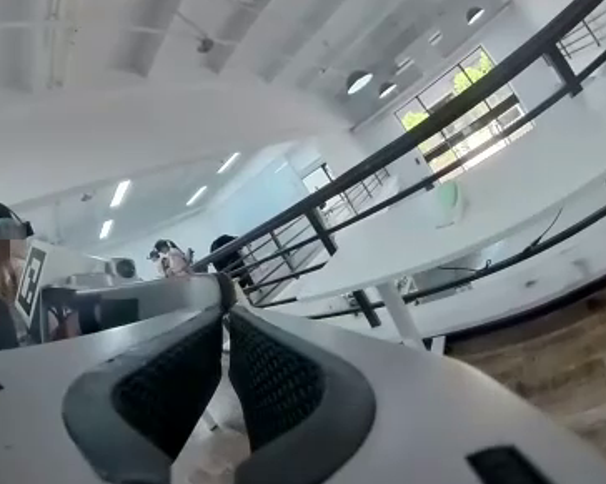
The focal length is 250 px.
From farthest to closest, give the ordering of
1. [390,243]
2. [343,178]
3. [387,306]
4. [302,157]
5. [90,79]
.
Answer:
1. [302,157]
2. [90,79]
3. [343,178]
4. [387,306]
5. [390,243]

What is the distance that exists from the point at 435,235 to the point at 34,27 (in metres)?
3.033

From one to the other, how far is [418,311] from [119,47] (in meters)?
3.960

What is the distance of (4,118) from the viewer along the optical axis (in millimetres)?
1152

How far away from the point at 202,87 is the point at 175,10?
5.230 feet

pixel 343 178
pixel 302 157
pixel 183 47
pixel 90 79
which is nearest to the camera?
pixel 343 178

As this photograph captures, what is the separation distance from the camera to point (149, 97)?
260.4cm

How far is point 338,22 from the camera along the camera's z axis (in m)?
4.187

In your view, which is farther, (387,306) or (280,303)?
(280,303)

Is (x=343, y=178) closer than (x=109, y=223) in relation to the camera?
Yes

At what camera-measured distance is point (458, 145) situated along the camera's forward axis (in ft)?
23.455

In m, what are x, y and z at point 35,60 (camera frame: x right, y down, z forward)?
(-2.381, -1.615, 1.062)

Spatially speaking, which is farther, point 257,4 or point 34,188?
point 257,4

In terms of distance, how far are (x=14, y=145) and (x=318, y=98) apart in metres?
7.193

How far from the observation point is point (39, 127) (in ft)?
4.858

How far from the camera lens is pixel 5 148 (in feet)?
4.017

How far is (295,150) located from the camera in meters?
6.933

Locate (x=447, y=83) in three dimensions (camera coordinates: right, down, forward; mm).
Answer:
(4614, -4385, 6565)

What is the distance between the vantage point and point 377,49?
595.5 cm

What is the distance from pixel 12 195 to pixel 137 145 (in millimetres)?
1582

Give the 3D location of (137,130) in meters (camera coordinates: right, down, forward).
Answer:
(-2.038, -1.371, 2.477)

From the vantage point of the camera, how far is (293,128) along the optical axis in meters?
5.386

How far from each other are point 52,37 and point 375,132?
864.6 centimetres
